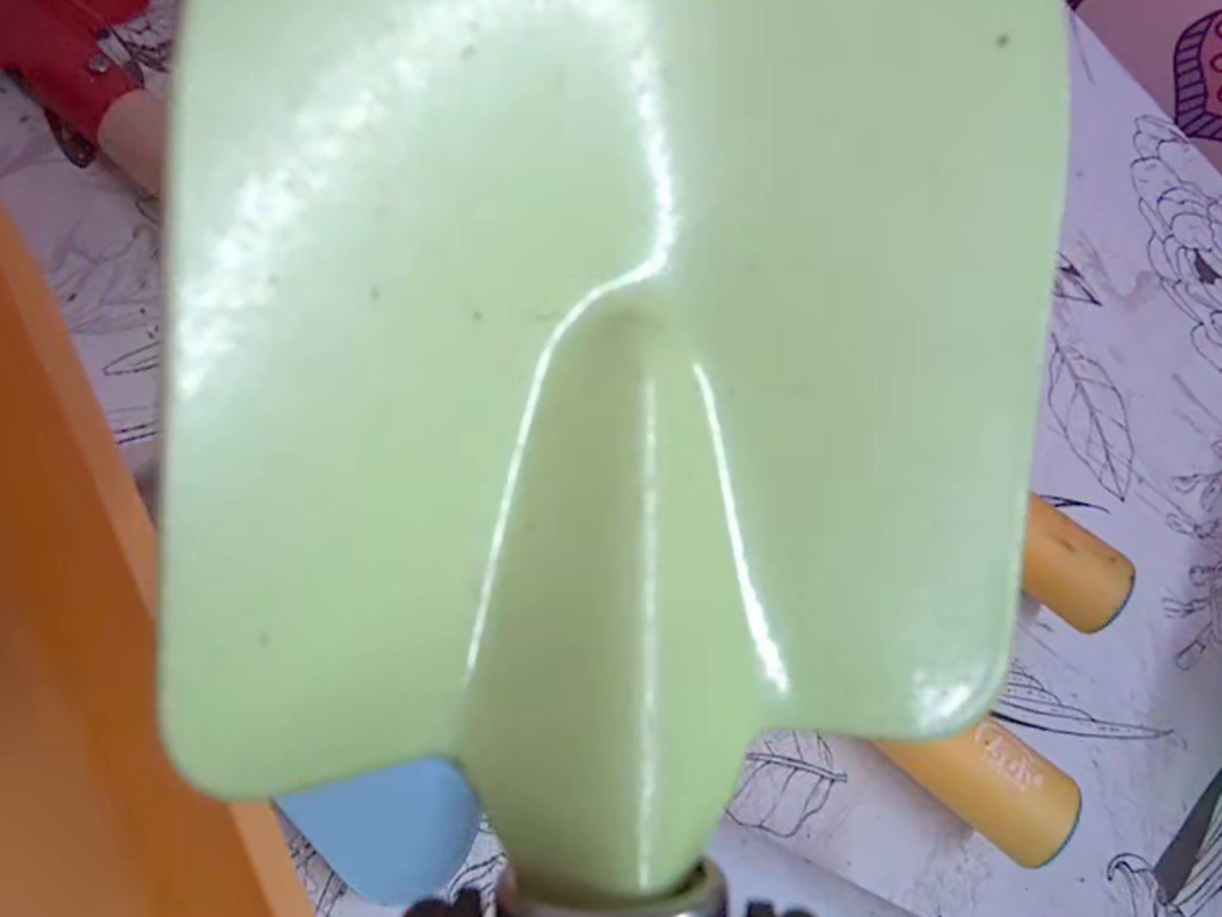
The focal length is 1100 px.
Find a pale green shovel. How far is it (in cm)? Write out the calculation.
Pixel: (629, 53)
Endpoints: (176, 126), (1061, 196)
Size in the image = √((1061 - 176)² + (196 - 126)²) = 888 px
True size ≈ 6.0 cm
Depth = focal length · true size / size in the image = 1100 · 6.0 / 888 = 7.4 cm
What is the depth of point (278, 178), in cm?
6.5
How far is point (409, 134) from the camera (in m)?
0.067
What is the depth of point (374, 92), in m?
0.065
